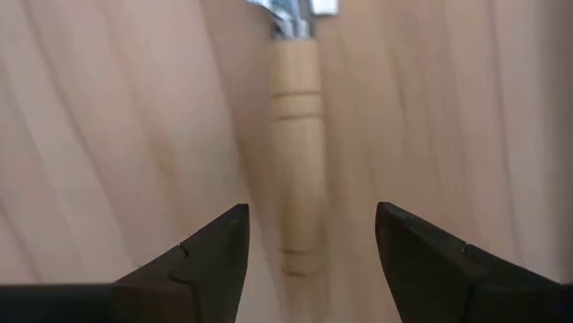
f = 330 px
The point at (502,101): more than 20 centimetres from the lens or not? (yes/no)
No

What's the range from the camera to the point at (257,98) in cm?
Roughly 11.5 centimetres

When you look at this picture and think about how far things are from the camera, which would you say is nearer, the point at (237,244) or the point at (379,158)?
The point at (237,244)

